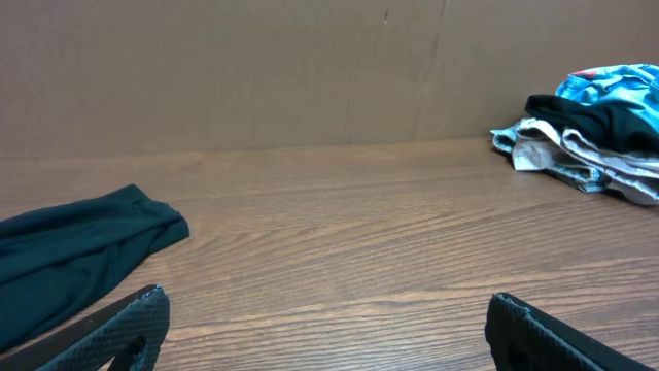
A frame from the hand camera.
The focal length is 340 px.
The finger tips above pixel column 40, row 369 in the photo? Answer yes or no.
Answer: Yes.
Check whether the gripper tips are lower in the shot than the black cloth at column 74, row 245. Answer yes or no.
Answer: Yes.
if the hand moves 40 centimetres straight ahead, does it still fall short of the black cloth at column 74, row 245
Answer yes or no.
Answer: no
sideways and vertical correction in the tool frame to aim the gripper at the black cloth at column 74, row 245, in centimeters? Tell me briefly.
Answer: Move 25.3 centimetres left and 12.5 centimetres down.
